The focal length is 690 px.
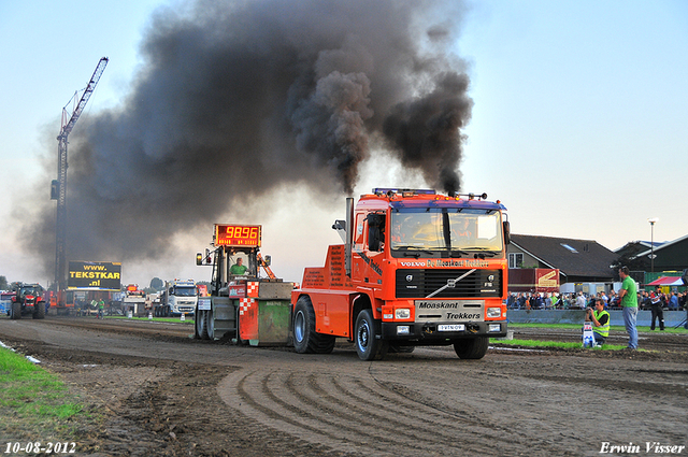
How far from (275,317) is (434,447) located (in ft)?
39.9

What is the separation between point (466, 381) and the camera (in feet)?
32.9

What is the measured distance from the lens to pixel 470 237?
41.9 feet

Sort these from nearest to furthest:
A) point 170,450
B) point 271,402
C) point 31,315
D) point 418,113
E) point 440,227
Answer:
point 170,450 → point 271,402 → point 440,227 → point 418,113 → point 31,315

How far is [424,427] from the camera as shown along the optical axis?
21.5 ft

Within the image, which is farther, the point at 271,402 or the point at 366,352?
the point at 366,352

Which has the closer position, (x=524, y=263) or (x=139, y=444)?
(x=139, y=444)

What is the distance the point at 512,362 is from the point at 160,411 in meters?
7.36

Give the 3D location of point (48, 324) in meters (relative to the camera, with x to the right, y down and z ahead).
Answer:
(-14.56, 4.72, 34.16)

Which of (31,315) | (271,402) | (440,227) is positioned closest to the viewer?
(271,402)

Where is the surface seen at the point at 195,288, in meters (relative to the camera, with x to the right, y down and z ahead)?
(-10.88, 4.40, 50.59)

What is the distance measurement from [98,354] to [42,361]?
6.70 feet

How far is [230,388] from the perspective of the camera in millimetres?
9359

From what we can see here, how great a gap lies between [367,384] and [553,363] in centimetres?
444

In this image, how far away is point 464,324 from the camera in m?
12.7

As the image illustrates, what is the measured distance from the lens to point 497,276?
12.9m

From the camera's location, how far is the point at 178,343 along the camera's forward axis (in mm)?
19281

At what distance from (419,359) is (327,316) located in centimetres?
219

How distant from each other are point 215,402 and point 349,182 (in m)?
11.0

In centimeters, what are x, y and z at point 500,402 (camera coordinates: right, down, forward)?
(180, 200, 796)

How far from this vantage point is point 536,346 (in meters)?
16.6

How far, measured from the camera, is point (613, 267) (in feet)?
174

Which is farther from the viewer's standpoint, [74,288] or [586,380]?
[74,288]
